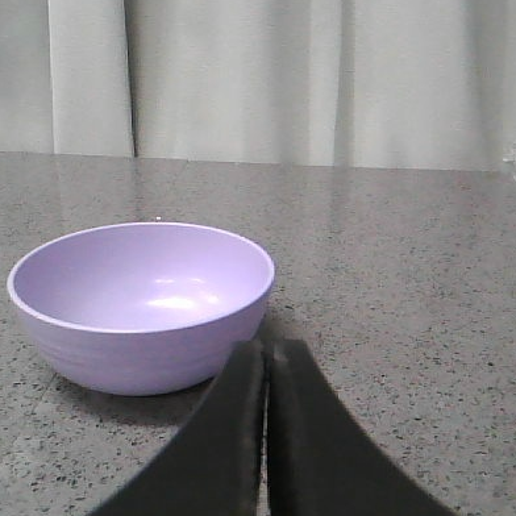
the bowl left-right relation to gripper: Left
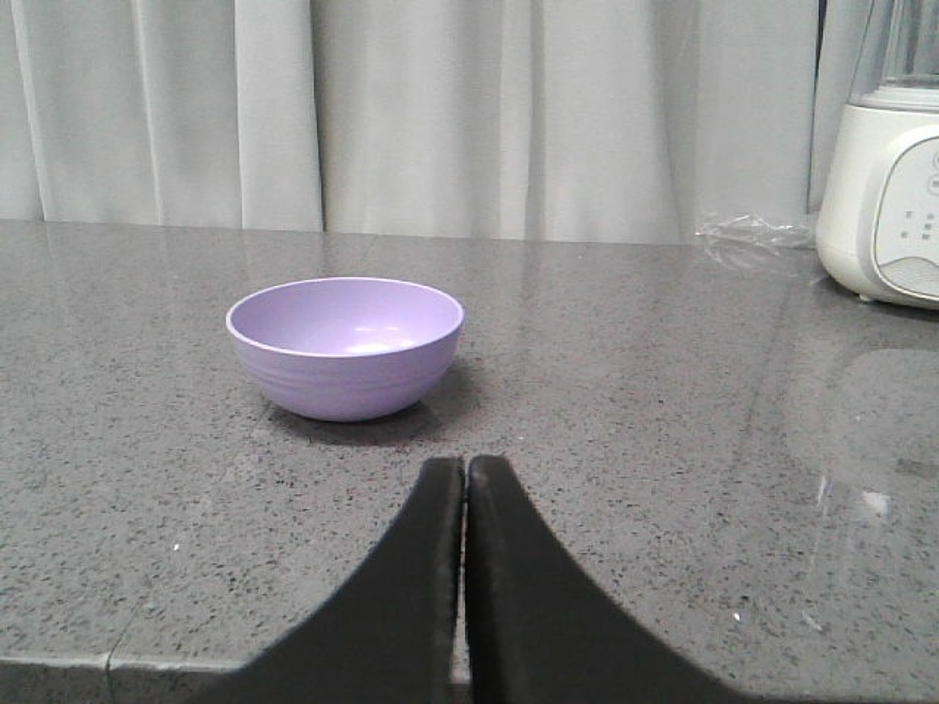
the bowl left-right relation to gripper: Left
